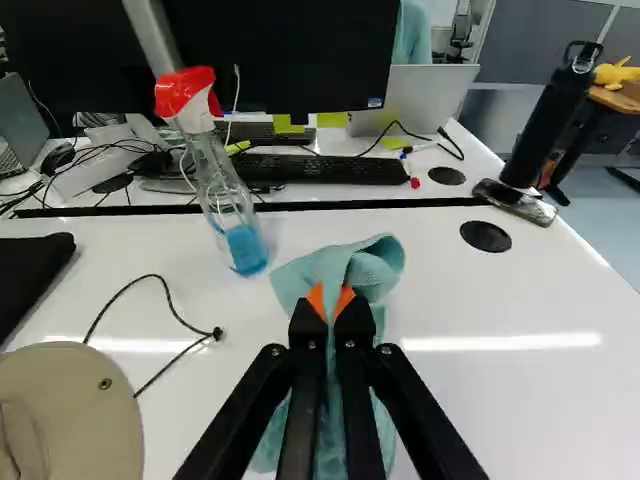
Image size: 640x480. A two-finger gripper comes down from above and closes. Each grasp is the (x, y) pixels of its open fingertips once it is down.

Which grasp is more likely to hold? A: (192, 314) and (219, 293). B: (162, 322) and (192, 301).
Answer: B

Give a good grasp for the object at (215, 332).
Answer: [[173, 330], [192, 313]]

